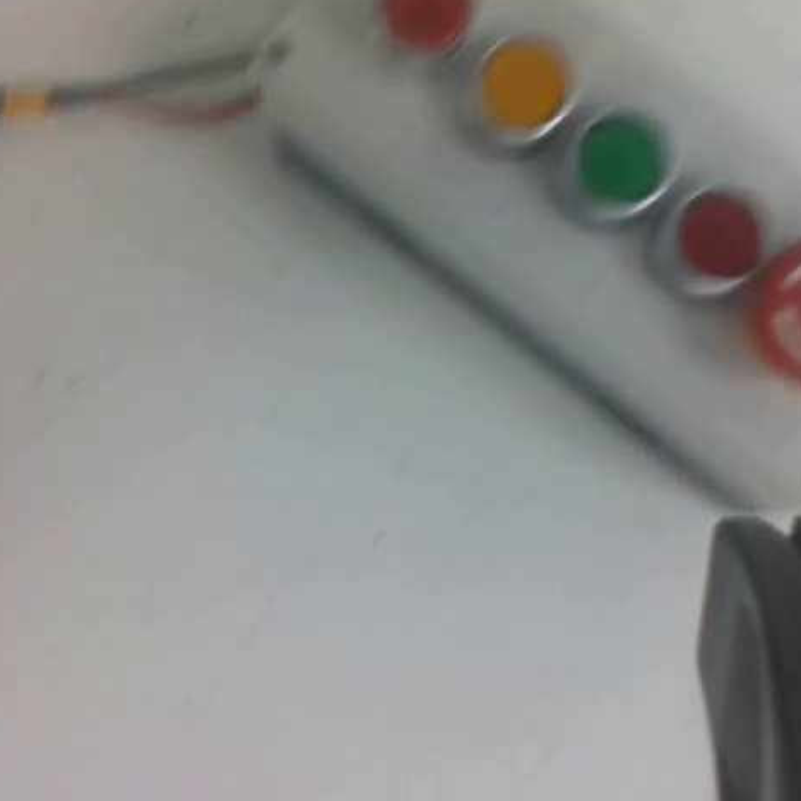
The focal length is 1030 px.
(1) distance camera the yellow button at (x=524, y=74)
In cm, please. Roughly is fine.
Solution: 28 cm.
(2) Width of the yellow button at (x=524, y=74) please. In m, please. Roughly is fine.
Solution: 0.02 m.
